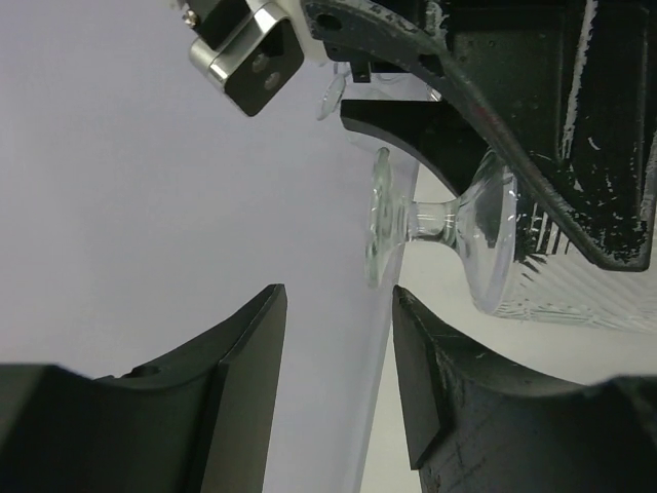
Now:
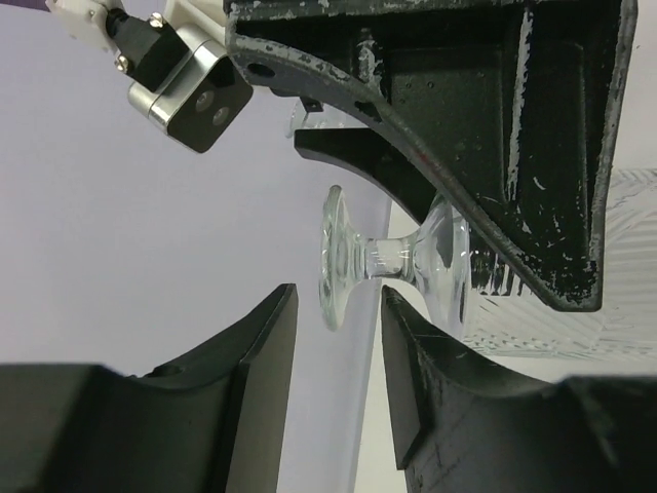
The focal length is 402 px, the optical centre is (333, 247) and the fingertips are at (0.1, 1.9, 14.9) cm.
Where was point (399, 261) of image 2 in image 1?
[441, 224]
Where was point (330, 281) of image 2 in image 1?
[377, 240]
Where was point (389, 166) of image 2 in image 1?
[432, 139]
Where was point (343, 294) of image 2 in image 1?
[386, 255]
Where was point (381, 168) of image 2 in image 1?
[424, 141]
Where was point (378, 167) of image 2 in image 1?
[421, 140]
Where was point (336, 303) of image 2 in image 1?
[379, 262]
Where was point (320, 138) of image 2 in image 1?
[366, 109]
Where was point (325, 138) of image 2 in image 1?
[371, 109]
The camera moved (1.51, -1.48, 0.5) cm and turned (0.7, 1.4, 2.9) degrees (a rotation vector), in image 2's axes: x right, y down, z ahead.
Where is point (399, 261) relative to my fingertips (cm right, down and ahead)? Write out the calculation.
Match in image 1: (441, 224)
Lens distortion: small
With the camera's turn undone = (441, 224) rotated by (-0.7, -1.4, -2.9) degrees = (429, 224)
Shift in y = 224 - 261 = -37 px
Pixels from centre = 224 - 247 = -23 px
Depth = (focal length × move down - pixels from centre × move ahead) / shift = (402 × (-1.48) - (-23) × 0.5) / (-37) = (-594.96 - (-11.5)) / (-37) = -583.46 / (-37) = 15.8 cm
Right of the camera = (x - centre x) × depth / focal length = (399 - 333) × 15.8 / 402 = 2.6 cm
Down from the camera = (y - centre y) × depth / focal length = (261 - 247) × 15.8 / 402 = 0.6 cm
From the fingertips = (right, down, depth) - fingertips = (2.6, 0.6, 15.8) - (0.1, 1.9, 14.9) = (2.5, -1.3, 0.9) cm
Between the fingers? no
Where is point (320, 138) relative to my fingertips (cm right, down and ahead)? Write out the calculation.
Match in image 1: (366, 109)
Lens distortion: small
With the camera's turn undone = (366, 109) rotated by (-0.7, -1.4, -2.9) degrees = (349, 113)
Shift in x = 349 - 320 = 29 px
Pixels from centre = 349 - 333 = 16 px
Depth = (focal length × move right - pixels from centre × move ahead) / shift = (402 × 1.51 - 16 × 0.5) / 29 = (607.02 - 8) / 29 = 599.02 / 29 = 20.7 cm
Right of the camera = (x - centre x) × depth / focal length = (320 - 333) × 20.7 / 402 = -0.7 cm
Down from the camera = (y - centre y) × depth / focal length = (138 - 247) × 20.7 / 402 = -5.6 cm
From the fingertips = (right, down, depth) - fingertips = (-0.7, -5.6, 20.7) - (0.1, 1.9, 14.9) = (-0.8, -7.5, 5.8) cm
Between the fingers? no
